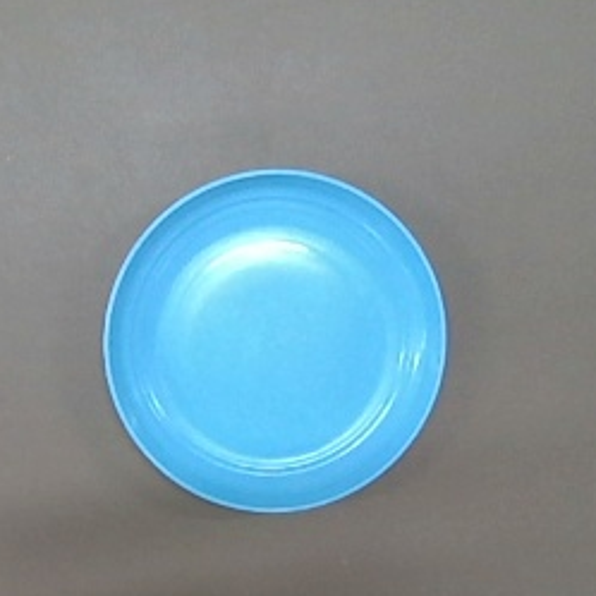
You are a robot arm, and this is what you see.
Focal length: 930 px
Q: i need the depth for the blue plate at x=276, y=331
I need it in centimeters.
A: ~55.3 cm
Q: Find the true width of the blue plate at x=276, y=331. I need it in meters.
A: ~0.196 m
